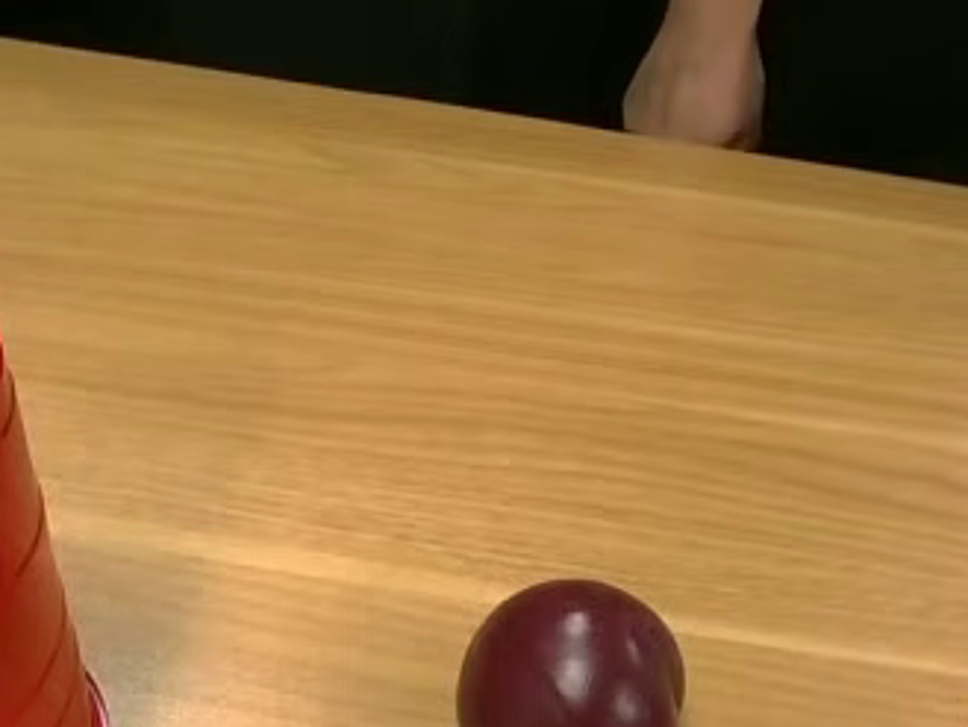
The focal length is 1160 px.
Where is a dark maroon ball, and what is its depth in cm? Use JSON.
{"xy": [569, 699], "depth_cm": 23.8}
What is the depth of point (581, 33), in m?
0.65
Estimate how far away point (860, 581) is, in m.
0.34
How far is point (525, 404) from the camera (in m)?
0.40
